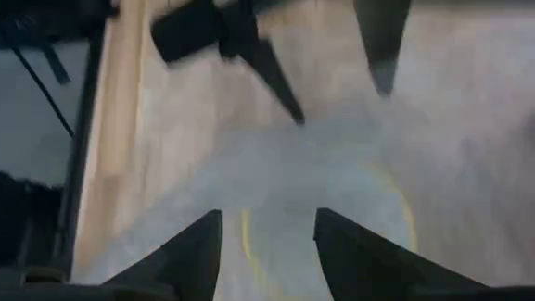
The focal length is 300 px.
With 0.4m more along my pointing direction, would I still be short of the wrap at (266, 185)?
No
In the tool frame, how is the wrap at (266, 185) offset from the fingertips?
Right: 0.015m; down: 0.063m; forward: 0.172m
